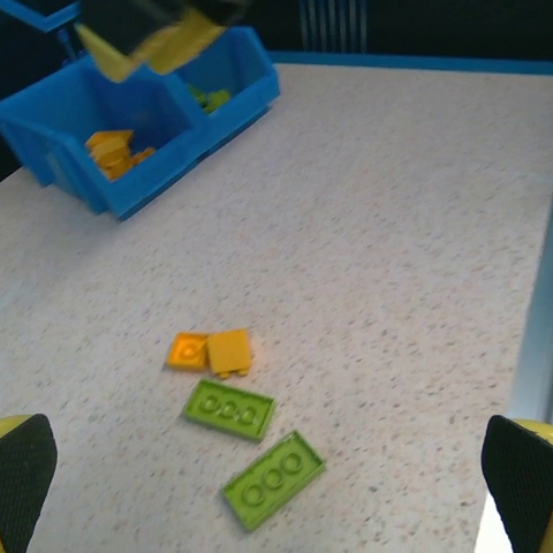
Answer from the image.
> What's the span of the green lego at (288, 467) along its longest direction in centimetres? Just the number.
6.4
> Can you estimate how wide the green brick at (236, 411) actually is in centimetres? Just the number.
3.4
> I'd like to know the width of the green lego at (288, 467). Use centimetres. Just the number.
3.3
